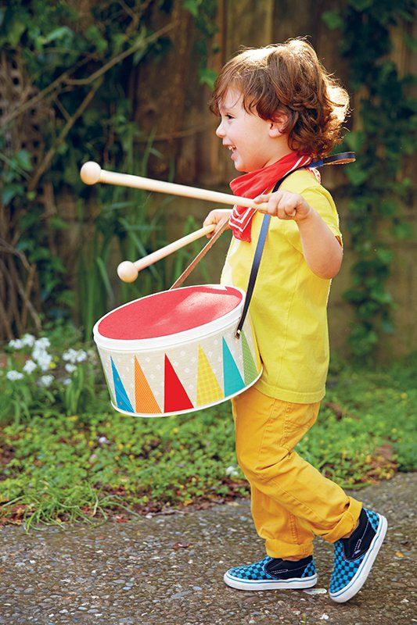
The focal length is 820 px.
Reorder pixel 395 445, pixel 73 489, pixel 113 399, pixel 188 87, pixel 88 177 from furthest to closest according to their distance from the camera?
1. pixel 188 87
2. pixel 395 445
3. pixel 73 489
4. pixel 113 399
5. pixel 88 177

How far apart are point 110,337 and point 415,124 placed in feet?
9.18

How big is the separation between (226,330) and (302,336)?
0.24m

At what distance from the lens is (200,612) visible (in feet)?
6.58

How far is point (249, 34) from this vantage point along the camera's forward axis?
4.09m

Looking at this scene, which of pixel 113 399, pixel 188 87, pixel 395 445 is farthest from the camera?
pixel 188 87

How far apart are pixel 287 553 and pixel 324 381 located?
0.46 metres

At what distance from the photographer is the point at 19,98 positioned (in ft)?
13.7

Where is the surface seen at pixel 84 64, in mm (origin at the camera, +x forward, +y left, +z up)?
(4203, 633, 1272)

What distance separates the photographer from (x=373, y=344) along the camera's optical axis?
4.41m

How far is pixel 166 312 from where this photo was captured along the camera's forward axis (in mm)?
2055

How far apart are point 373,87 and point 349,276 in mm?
980

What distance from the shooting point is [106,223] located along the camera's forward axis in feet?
13.4

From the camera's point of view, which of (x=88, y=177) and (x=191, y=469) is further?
(x=191, y=469)

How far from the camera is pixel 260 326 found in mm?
1980

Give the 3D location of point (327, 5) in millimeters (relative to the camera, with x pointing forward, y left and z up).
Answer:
(4156, -602, 1559)

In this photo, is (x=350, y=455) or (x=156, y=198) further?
(x=156, y=198)

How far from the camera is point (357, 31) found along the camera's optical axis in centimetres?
413

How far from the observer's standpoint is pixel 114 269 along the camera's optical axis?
433 centimetres

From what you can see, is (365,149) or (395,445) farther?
(365,149)

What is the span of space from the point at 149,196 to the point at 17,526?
2.00 metres

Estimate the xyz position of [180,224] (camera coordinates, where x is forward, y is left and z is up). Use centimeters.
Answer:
(434, 15, 47)

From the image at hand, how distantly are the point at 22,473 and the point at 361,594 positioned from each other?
1261 millimetres
